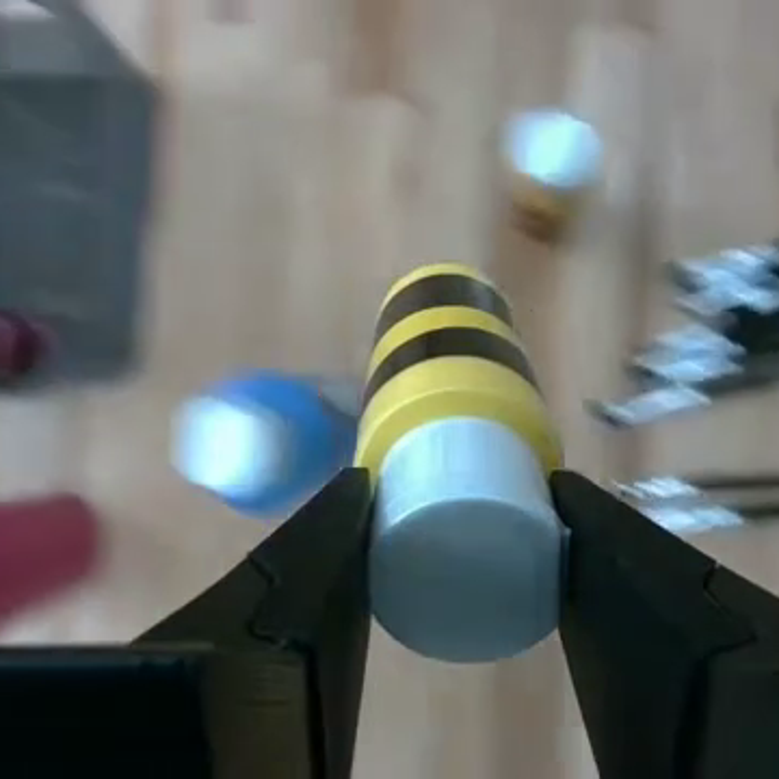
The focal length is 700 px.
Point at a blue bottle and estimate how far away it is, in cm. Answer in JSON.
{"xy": [241, 438], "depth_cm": 21.0}
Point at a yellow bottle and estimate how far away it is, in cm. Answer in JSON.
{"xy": [446, 412], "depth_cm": 10.2}
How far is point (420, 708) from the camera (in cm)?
36.4
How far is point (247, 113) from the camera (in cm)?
38.6
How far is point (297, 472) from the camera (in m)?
0.23
